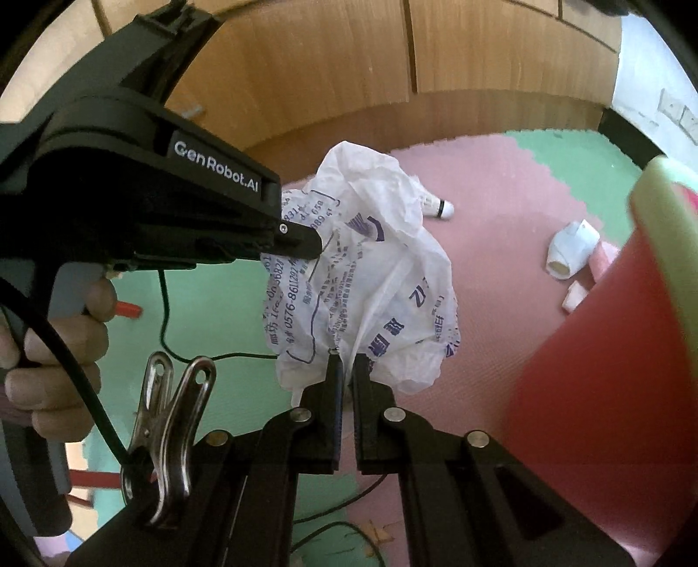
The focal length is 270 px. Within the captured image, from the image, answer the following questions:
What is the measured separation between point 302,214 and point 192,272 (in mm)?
375

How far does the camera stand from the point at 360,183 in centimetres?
13.8

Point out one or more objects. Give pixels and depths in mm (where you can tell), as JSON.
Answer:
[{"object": "red bin", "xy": [602, 371]}, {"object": "shuttlecock", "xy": [439, 207], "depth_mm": 363}, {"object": "crumpled white bag", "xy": [367, 279], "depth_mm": 133}]

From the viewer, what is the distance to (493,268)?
317 millimetres

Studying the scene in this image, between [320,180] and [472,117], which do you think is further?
[472,117]

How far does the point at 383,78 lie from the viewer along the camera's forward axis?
301 mm

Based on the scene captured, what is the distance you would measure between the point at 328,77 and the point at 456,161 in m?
0.277

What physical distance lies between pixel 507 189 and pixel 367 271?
1.300ft

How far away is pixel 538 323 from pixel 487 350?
0.080m

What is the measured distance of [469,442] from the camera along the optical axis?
6.2 cm

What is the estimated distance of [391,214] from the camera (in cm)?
13.3

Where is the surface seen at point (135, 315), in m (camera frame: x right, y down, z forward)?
(-0.413, 0.046, 0.398)

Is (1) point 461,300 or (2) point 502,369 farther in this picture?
(1) point 461,300

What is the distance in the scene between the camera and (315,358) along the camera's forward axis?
0.447 ft

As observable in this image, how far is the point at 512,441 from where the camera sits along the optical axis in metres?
0.201

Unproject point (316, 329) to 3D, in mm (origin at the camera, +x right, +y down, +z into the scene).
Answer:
(-17, 19, 136)

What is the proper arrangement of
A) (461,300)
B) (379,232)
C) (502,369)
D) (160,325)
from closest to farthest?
(379,232) < (502,369) < (461,300) < (160,325)

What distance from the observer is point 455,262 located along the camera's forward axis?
0.332m
